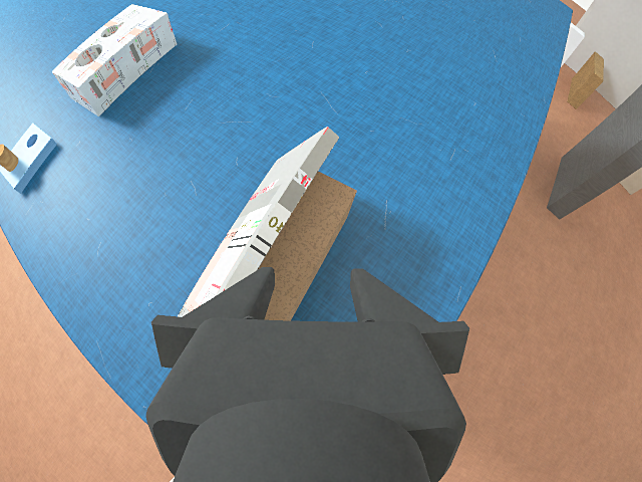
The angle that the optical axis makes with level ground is 71°.
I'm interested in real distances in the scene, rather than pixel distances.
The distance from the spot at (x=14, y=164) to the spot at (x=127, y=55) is 0.16 m.
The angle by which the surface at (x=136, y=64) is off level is 90°.
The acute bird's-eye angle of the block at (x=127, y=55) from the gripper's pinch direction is 59°.
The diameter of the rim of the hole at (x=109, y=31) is 0.02 m.
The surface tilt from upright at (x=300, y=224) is 90°.
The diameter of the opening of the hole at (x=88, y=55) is 0.03 m.
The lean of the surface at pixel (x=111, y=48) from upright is 89°.
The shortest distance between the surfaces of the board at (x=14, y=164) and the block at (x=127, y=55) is 0.05 m.
